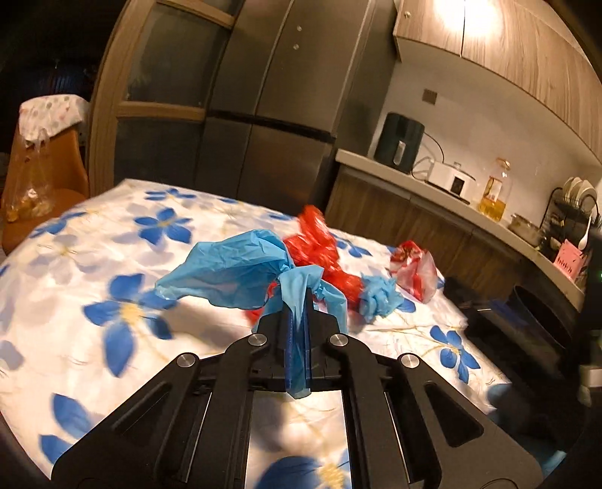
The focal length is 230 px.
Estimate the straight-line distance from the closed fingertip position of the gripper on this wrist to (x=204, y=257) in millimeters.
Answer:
65

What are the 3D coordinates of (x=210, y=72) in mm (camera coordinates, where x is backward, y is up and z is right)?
(-963, 932, -490)

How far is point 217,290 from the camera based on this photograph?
13.7 centimetres

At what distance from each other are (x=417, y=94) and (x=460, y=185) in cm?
67.1

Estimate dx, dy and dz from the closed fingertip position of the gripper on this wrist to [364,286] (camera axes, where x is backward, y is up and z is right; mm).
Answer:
(-108, -16, 71)

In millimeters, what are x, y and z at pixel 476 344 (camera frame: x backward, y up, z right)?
(-239, -158, 267)

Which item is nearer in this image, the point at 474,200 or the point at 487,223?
the point at 487,223

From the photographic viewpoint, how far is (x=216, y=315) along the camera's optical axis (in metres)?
0.186

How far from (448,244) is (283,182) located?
707 millimetres

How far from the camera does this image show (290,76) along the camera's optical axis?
2.432 feet

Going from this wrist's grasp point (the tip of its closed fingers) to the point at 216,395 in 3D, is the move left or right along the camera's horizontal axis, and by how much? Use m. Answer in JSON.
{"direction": "left", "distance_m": 0.023}

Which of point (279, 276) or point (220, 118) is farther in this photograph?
point (220, 118)

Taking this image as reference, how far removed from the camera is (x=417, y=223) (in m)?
0.809

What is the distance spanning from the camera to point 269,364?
0.070m

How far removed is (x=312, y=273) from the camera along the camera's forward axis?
0.121 meters

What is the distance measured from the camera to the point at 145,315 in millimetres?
152

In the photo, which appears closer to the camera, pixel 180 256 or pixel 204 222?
pixel 180 256

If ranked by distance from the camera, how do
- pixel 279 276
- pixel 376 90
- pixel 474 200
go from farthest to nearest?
pixel 474 200 > pixel 376 90 > pixel 279 276

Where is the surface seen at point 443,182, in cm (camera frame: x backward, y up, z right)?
(-90.8, 26.9, 68.4)

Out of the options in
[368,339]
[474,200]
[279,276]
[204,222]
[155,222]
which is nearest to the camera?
[279,276]

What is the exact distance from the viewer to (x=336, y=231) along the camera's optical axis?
491 millimetres

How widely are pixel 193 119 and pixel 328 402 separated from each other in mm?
1287

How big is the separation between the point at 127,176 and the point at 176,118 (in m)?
0.377

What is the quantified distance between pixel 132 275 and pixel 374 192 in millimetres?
853

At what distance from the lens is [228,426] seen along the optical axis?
0.041 m

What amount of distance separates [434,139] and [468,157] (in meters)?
0.241

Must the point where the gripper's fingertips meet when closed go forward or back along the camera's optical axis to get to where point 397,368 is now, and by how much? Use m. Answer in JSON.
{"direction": "back", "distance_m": 0.068}
